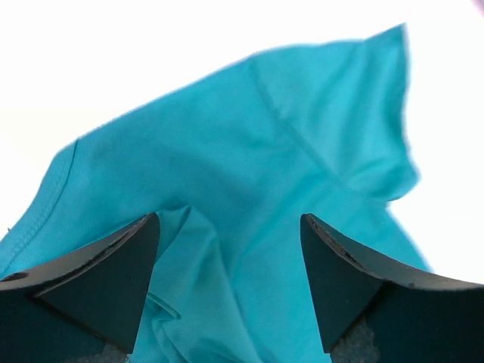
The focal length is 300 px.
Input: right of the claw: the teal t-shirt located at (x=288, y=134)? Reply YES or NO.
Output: YES
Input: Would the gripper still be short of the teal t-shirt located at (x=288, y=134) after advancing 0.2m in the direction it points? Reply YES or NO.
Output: NO
